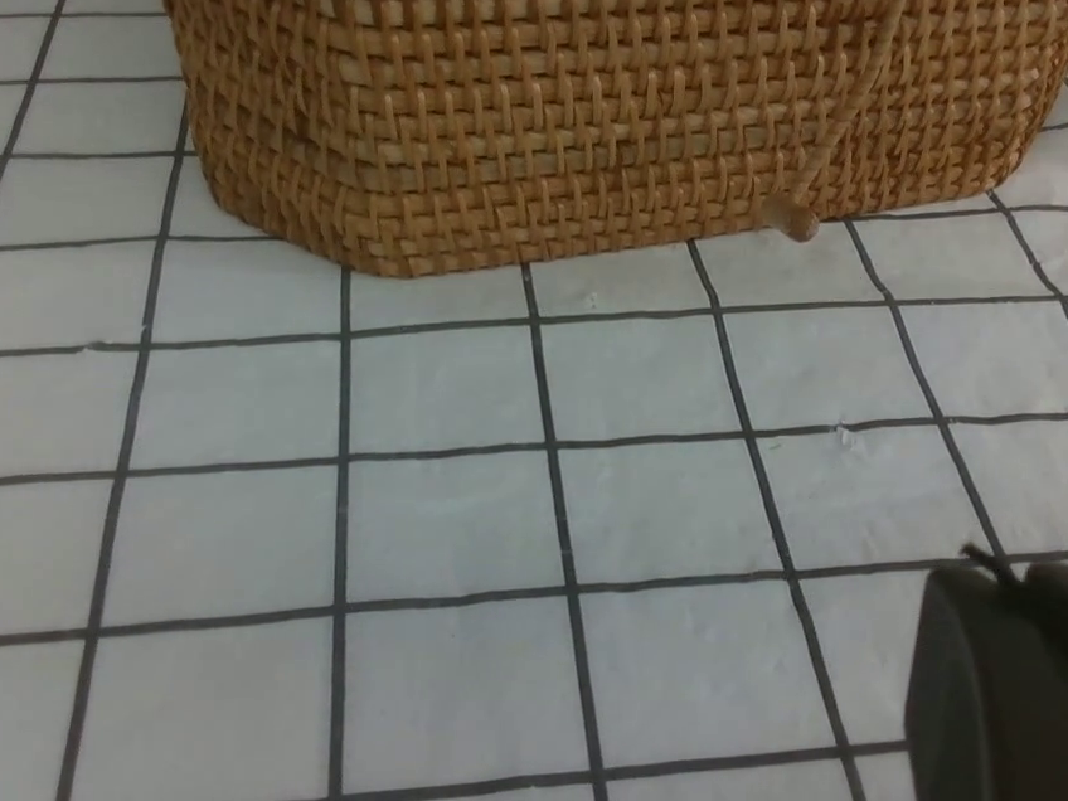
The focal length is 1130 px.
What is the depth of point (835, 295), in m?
0.308
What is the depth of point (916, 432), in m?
0.275
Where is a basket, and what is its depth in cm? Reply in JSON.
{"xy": [632, 59], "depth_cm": 27.1}
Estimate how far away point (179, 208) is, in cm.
31.6
